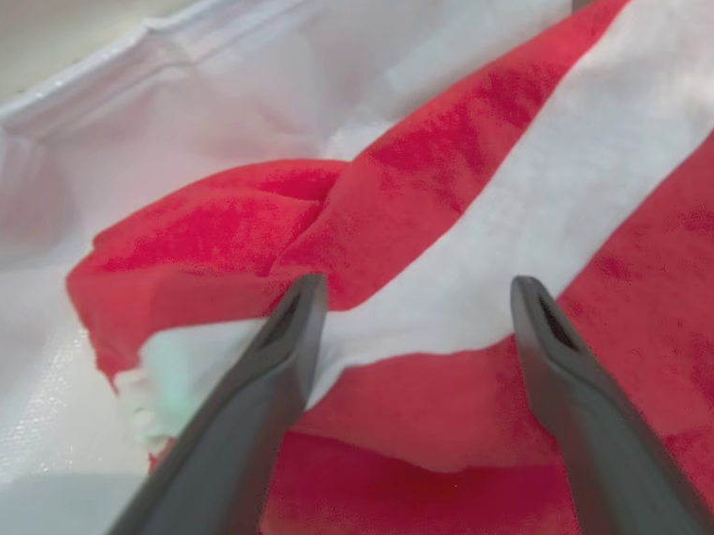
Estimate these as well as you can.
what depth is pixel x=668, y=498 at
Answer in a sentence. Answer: It's roughly 5.6cm from the lens.
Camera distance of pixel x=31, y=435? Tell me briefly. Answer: 14.0cm from the camera.
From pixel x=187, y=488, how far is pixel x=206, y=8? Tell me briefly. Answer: Estimated: 10.1cm.
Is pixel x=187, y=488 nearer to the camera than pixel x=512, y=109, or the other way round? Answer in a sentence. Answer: The nearer one is pixel x=187, y=488.
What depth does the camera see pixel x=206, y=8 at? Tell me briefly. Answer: Roughly 10.9cm from the viewpoint.
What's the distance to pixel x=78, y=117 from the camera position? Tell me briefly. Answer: Around 10.9cm.
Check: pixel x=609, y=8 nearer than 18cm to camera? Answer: Yep
